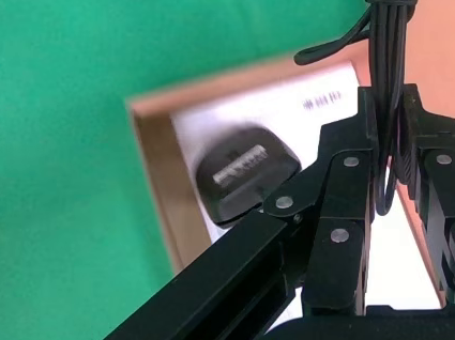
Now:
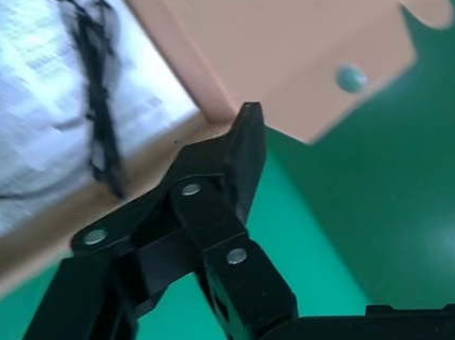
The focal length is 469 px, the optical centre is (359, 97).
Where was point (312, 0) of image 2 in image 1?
out of view
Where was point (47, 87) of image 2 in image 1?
hidden
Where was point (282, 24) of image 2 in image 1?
out of view
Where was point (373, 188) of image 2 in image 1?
out of view
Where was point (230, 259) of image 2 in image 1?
on the gripper
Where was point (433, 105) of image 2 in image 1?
out of view
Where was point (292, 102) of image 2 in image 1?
out of view
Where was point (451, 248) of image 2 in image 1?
out of view
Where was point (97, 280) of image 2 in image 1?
on the gripper
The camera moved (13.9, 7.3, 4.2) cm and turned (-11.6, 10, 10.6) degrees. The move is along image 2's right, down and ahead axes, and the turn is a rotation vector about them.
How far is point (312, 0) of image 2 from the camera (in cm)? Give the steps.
In image 1: out of view, so can't triangulate
Depth ≈ 37.1 cm
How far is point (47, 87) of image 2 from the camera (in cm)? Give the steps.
In image 1: hidden, so can't triangulate
Depth ≈ 31.0 cm
